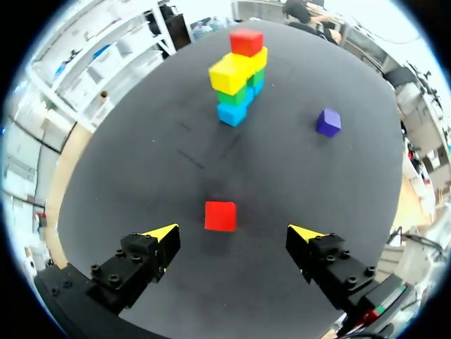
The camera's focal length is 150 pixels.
0.07 m of clearance, enough for the loose red cube? Answer: Yes
If you stretched a string from the loose red cube at (220,215) straight to the counter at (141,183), how long would it be? Answer: About 0.142 m
Which is closer: the counter, the loose red cube? Answer: The loose red cube
